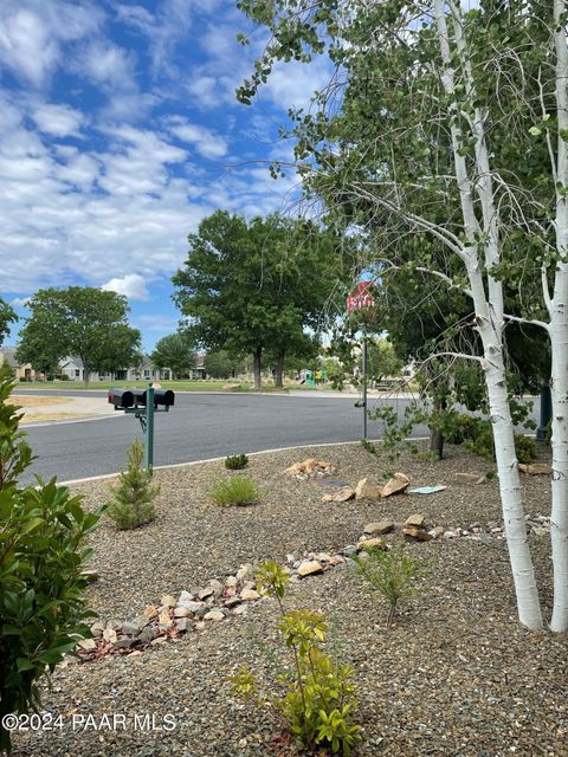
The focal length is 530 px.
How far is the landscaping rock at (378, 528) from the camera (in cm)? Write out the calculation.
Opposite edges: (363, 530), (394, 527)
Real size ≈ 29.7 cm
Size in the image = √((394 - 363)² + (530 - 527)²) = 31 px
Depth = focal length · real size / size in the image = 530 · 29.7 / 31 = 507.8 cm
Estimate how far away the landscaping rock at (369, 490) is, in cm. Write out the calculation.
Opposite edges: (354, 489), (381, 489)
Real size ≈ 31.6 cm
Size in the image = 381 - 354 = 27 px
Depth = focal length · real size / size in the image = 530 · 31.6 / 27 = 620.3 cm
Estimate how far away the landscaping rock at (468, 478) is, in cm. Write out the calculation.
Opposite edges: (455, 477), (485, 479)
Real size ≈ 41.4 cm
Size in the image = √((485 - 455)² + (479 - 477)²) = 30 px
Depth = focal length · real size / size in the image = 530 · 41.4 / 30 = 731.4 cm
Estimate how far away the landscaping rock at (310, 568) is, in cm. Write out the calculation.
Opposite edges: (296, 570), (322, 565)
Real size ≈ 20.4 cm
Size in the image = √((322 - 296)² + (570 - 565)²) = 26 px
Depth = focal length · real size / size in the image = 530 · 20.4 / 26 = 415.8 cm
